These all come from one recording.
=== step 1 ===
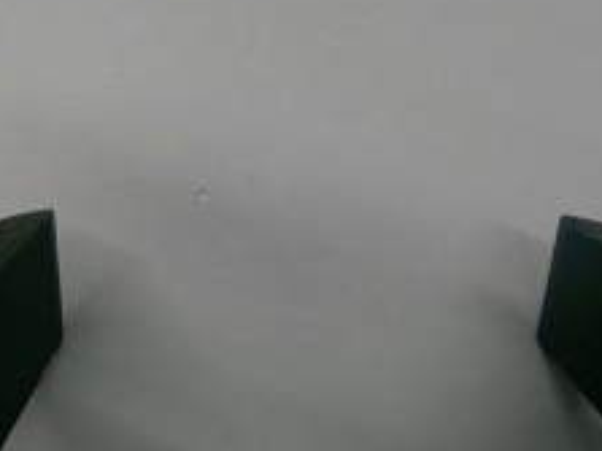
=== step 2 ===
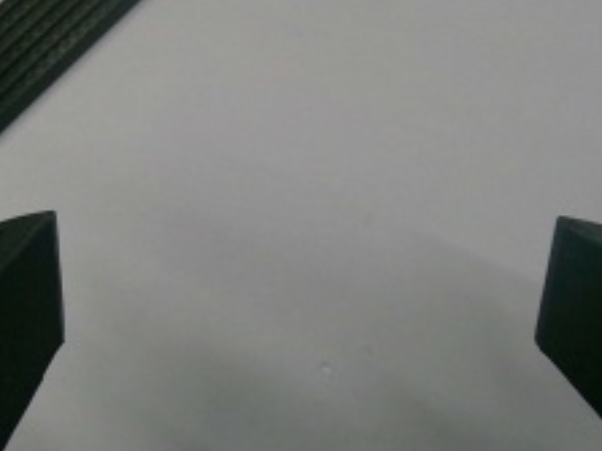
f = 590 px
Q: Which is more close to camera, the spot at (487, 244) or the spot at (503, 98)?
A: The spot at (487, 244)
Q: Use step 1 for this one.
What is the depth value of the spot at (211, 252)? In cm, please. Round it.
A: 11cm
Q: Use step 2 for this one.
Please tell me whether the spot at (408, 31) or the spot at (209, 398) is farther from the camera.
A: The spot at (408, 31)
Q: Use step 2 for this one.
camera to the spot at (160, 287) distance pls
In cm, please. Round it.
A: 14cm
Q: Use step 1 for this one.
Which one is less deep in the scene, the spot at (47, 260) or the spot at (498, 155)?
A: The spot at (47, 260)
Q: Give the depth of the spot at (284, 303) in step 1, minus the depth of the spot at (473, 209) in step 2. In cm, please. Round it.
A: -4cm
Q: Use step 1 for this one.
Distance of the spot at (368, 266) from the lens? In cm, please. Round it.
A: 11cm
